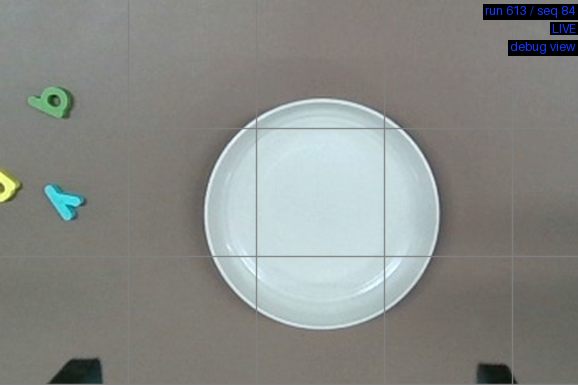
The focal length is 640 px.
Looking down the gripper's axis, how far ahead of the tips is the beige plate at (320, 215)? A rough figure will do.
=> 388 millimetres.
